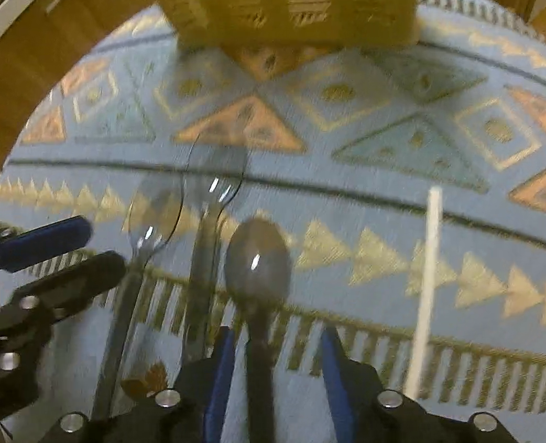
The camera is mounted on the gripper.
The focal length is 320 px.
The camera is separated from the grey spoon @ [259, 267] by 159 millimeters.
Judging by eye, pixel [366, 371] is 90 millimeters from the camera.
The camera's distance to the wooden chopstick @ [425, 287] comes out to 139 millimeters.
